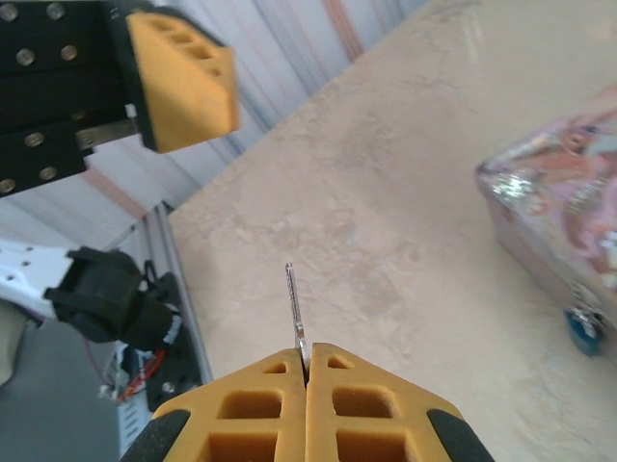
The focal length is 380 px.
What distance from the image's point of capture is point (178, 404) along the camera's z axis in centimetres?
6.6

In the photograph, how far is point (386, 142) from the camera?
1.652 ft

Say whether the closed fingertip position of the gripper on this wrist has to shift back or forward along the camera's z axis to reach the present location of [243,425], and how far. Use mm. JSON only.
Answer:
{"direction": "back", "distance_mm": 33}

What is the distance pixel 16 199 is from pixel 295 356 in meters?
0.73

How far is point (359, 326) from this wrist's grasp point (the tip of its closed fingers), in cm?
28.1

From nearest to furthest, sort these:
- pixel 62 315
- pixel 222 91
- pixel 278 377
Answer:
1. pixel 278 377
2. pixel 222 91
3. pixel 62 315

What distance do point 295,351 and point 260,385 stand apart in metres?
0.02

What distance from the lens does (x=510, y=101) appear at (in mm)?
436

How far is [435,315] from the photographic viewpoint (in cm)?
33.3

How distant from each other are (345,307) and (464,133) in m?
0.25

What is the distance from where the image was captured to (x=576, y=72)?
412mm

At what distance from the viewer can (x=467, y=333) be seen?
0.31 m

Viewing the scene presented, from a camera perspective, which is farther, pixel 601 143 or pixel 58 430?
pixel 58 430

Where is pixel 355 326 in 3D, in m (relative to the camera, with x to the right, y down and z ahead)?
(0.047, 0.095, 0.366)

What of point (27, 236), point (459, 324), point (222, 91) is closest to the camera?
point (222, 91)

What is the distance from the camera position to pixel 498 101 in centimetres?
44.5

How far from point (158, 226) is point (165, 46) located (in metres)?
0.58

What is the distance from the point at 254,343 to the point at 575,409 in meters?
0.29

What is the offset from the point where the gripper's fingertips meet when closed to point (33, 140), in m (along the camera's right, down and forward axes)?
(-0.112, -0.070, 0.059)

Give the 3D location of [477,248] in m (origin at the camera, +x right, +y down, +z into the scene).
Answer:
(0.158, 0.019, 0.349)

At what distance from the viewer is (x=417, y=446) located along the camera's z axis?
0.06 metres

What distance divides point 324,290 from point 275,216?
0.16m

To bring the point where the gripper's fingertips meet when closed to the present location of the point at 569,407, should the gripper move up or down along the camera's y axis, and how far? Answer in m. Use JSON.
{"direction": "down", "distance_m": 0.085}

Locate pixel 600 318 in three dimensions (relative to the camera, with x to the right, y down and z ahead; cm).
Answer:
(17.0, 5.2, 21.8)

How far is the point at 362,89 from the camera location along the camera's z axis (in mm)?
613

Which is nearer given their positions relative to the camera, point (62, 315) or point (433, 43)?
point (62, 315)
